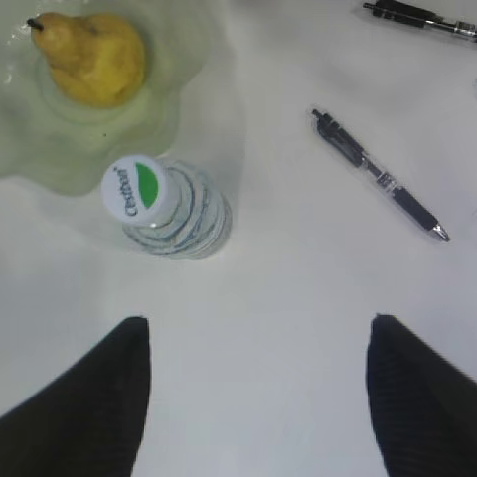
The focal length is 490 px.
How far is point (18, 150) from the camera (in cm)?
38.8
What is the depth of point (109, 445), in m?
0.091
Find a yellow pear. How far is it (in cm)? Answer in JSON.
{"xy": [93, 52], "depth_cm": 34.8}
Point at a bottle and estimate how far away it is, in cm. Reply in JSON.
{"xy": [168, 208], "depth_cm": 23.4}
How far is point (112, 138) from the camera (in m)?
0.407
